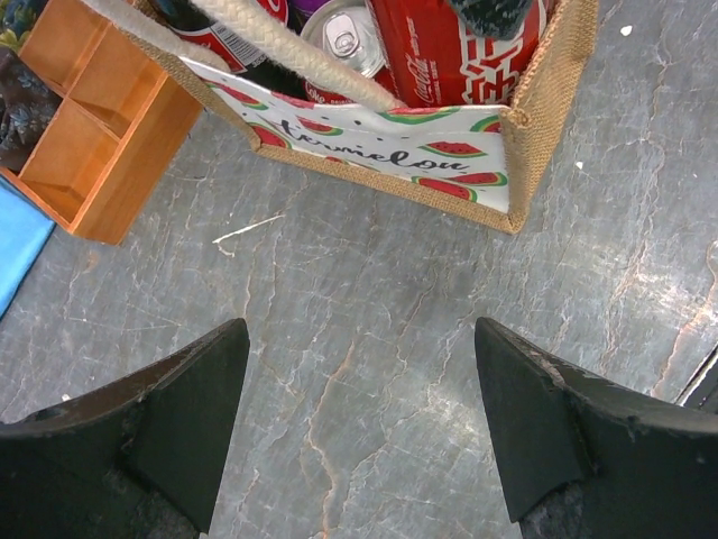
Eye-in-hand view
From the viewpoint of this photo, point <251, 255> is 354 mm away.
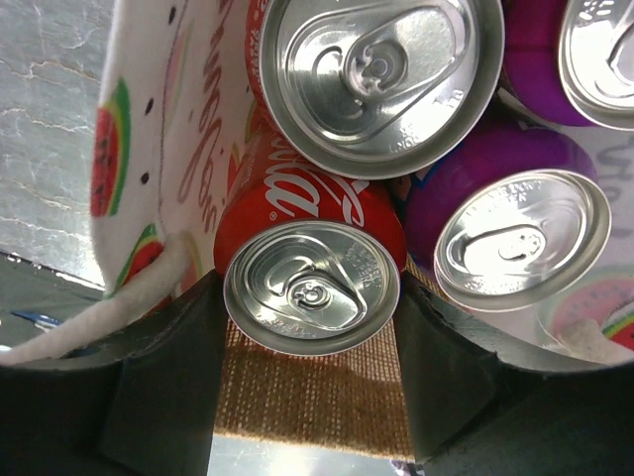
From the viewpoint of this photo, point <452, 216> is 110 mm away.
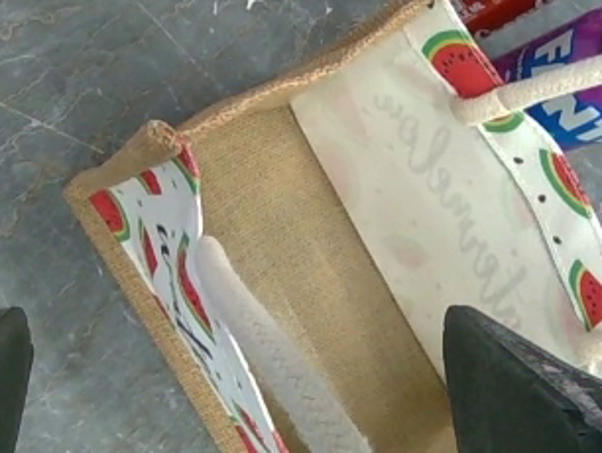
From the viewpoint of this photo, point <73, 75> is 381 mm away.
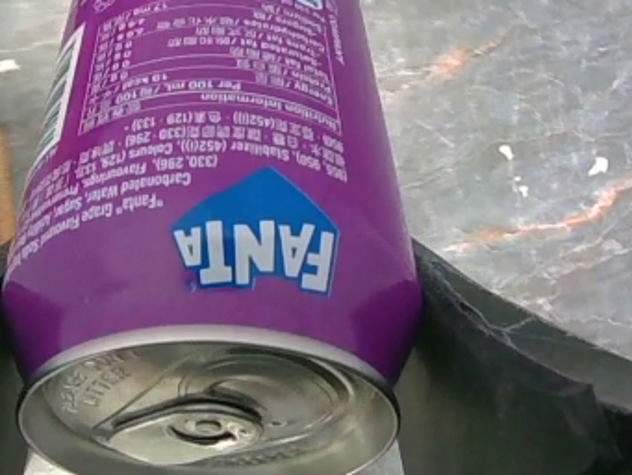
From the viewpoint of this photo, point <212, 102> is 102 mm away.
